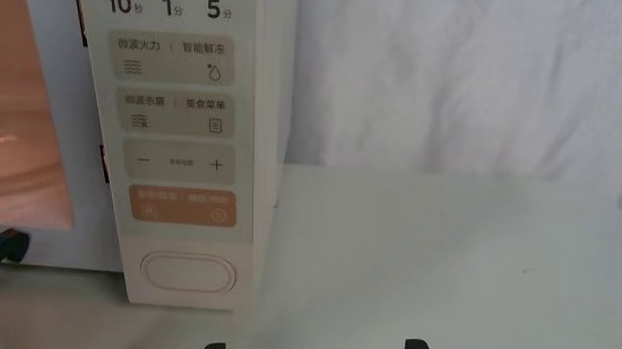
Prompt: Give me the longest visible dimension of the button. Use mm. Roughly is fine. Just the number.
Response: 57

Prompt: How far would I have to move to get from the orange key at (183, 207) to the button at (186, 270) in a straight line? Use mm. Roughly is fine. Just the number.
Response: 44

